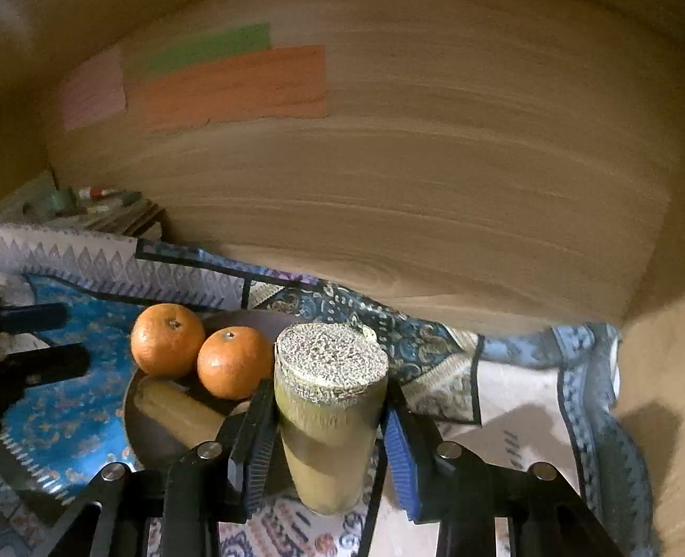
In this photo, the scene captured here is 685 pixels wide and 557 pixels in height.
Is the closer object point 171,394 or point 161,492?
point 161,492

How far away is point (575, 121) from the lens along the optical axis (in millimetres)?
177

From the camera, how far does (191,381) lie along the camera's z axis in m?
0.248

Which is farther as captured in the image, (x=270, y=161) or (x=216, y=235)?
(x=216, y=235)

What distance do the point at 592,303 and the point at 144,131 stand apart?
48.9 cm

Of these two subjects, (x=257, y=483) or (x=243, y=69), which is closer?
(x=257, y=483)

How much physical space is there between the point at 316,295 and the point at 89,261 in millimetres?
232

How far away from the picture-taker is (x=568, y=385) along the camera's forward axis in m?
0.251

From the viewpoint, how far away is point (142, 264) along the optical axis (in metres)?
0.275

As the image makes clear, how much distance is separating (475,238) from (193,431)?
260 millimetres

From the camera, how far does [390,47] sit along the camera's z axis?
19.4 cm

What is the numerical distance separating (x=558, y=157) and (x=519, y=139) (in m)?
0.035

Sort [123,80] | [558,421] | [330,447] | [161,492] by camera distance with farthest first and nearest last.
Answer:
[123,80] → [558,421] → [330,447] → [161,492]

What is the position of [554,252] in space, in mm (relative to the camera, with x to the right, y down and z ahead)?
(182, -27, 237)

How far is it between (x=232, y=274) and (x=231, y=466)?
0.876 ft

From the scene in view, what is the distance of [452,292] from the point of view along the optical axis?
293 mm

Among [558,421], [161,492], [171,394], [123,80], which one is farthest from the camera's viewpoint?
[123,80]

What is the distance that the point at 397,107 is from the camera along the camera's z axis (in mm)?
221

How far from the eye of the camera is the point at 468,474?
6.4 centimetres

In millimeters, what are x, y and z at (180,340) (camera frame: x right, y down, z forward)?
(-126, 46, 228)

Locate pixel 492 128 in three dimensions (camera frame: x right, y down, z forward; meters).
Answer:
(0.112, -0.113, 0.206)

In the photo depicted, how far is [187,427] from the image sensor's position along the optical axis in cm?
17.9

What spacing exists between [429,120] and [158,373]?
0.285 metres
